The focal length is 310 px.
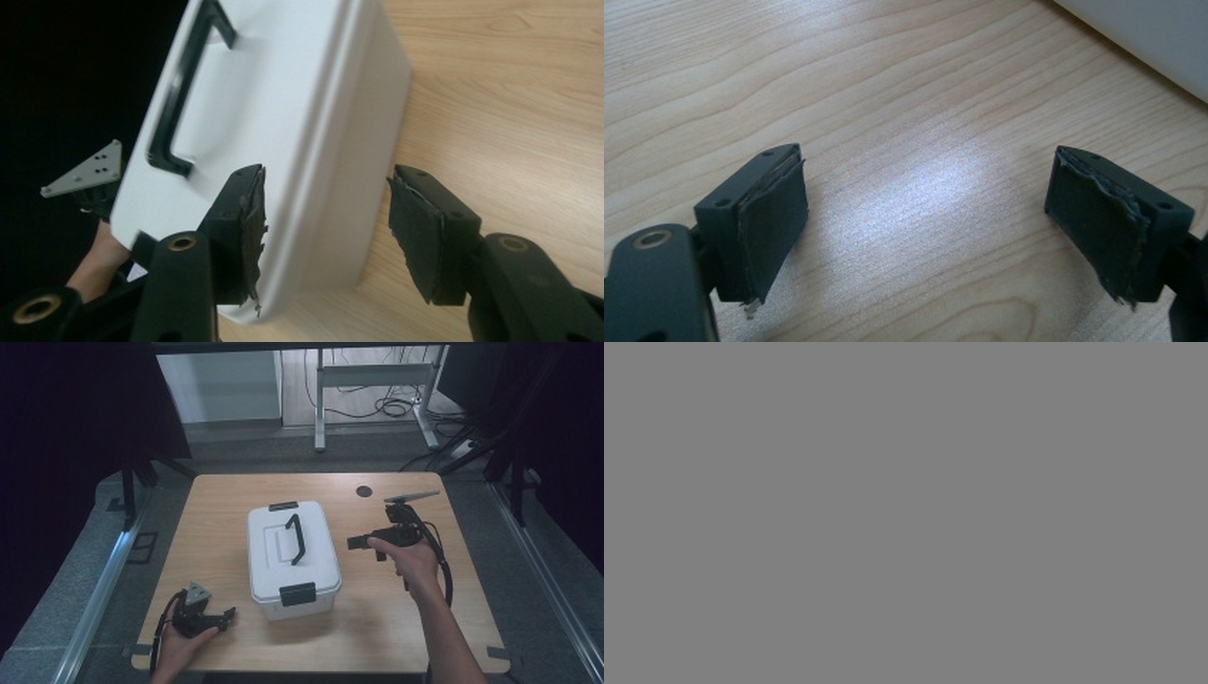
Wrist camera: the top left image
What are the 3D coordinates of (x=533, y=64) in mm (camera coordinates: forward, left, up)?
(235, -177, 81)

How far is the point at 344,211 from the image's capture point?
21.2 cm

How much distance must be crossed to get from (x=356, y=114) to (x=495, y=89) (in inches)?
5.13

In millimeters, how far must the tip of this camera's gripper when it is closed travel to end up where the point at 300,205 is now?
56

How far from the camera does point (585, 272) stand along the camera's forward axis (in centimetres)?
18.9

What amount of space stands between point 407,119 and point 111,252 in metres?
0.400

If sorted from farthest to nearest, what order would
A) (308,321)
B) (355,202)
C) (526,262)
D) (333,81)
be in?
(308,321) → (355,202) → (333,81) → (526,262)

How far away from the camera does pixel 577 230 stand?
197 mm

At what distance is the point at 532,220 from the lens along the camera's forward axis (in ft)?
0.692

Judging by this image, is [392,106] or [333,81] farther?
[392,106]

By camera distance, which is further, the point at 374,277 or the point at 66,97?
the point at 66,97

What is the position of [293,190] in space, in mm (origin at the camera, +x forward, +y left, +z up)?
(166, 5, -10)

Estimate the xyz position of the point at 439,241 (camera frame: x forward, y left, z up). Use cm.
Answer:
(7.2, -3.2, -1.7)

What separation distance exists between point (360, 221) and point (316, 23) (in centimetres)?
14.4

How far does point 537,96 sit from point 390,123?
106mm

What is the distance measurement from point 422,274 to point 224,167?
0.141 meters

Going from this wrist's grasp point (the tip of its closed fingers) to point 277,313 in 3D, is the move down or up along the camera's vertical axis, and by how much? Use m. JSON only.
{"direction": "down", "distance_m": 0.071}

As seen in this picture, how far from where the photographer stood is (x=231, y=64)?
0.214 meters

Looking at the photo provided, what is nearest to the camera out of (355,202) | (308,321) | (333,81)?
(333,81)

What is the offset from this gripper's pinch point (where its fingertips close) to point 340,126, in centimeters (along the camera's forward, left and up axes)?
(6.7, -1.4, 3.2)

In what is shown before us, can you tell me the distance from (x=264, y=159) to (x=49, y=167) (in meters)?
1.038

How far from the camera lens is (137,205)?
0.793 feet

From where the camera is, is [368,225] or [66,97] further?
[66,97]

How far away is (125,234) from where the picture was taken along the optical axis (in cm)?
24.3

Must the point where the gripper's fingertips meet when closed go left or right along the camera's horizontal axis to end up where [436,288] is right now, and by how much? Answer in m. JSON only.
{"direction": "right", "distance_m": 0.024}

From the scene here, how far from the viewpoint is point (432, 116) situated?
269 millimetres

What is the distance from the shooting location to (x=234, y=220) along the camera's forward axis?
71 millimetres
